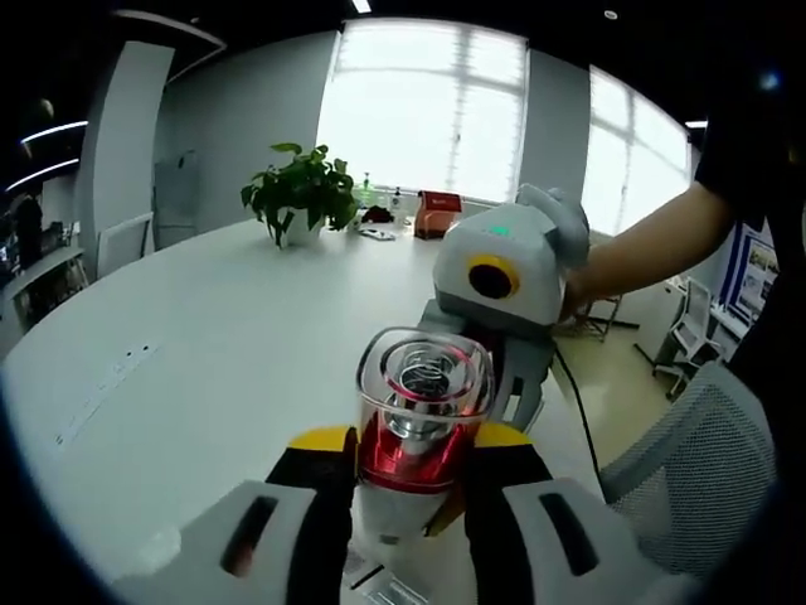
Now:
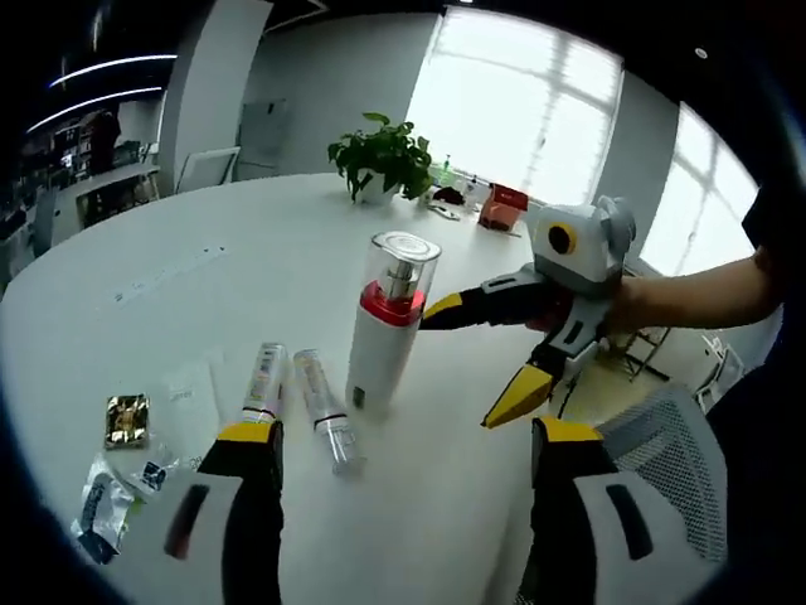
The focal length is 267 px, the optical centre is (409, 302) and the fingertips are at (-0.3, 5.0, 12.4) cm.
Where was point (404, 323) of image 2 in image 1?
[437, 490]
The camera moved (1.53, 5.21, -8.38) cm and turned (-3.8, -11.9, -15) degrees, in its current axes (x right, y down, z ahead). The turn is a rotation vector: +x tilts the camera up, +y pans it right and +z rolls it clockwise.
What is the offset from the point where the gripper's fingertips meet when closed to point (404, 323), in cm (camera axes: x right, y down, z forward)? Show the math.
In image 1: (437, 490)
Lens distortion: too large to triangulate
Depth: about 17.1 cm
Right of the camera = (x - centre x) * depth / focal length = (404 - 409) * 17.1 / 267 = -0.3 cm
Down from the camera = (y - centre y) * depth / focal length = (323 - 302) * 17.1 / 267 = 1.3 cm
Offset = (right, down, depth) - fingertips = (-0.3, 1.3, 17.1) - (-0.3, 5.0, 12.4) = (0.0, -3.7, 4.7) cm
Between the fingers? no
